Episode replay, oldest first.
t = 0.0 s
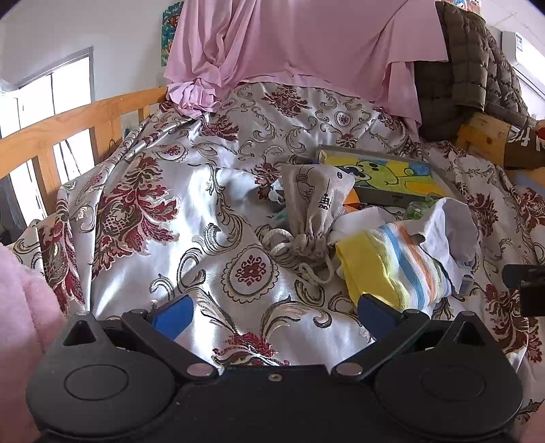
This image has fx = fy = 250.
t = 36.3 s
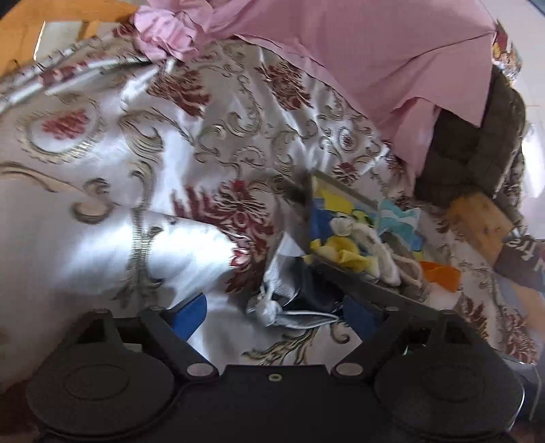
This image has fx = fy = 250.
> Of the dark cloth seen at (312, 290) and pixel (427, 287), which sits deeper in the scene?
pixel (427, 287)
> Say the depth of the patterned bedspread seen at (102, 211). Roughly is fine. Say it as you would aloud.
ten centimetres
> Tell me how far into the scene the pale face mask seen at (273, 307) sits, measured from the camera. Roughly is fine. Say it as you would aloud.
eighteen centimetres
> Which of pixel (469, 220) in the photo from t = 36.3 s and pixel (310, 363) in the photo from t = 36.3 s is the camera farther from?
pixel (469, 220) in the photo from t = 36.3 s
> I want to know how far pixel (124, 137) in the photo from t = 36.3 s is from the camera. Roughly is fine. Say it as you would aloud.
seventeen centimetres
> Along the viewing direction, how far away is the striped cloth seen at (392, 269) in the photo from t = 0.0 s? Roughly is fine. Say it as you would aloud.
twenty-four centimetres
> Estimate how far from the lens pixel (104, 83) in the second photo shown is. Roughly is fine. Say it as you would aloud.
eighteen centimetres
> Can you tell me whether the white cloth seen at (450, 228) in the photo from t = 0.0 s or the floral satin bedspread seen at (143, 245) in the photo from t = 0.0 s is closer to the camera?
the floral satin bedspread
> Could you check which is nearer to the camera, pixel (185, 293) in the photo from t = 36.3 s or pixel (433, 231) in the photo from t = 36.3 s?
pixel (185, 293) in the photo from t = 36.3 s
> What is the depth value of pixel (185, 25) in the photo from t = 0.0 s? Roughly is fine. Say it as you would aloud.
eighty-four centimetres
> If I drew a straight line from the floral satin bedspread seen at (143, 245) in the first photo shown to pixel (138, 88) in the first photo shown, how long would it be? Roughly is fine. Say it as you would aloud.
one hundred twenty-eight centimetres
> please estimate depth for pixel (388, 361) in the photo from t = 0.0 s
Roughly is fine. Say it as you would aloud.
six centimetres
